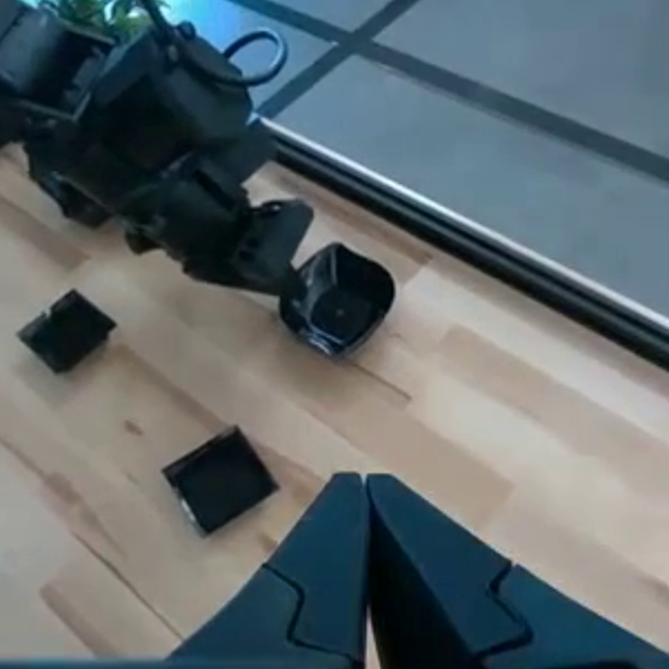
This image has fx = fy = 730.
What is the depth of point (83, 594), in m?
0.489
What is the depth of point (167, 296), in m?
0.617
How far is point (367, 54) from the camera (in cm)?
211.7
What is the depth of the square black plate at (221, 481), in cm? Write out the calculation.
Real span ≈ 6.0 cm
Edge pixels: (183, 503), (256, 457)
Span in pixels = √((256 − 183)² + (503 − 457)²) = 86 px
Distance = focal length × real span / span in pixels = 730 × 6.0 / 86 = 50.9 cm
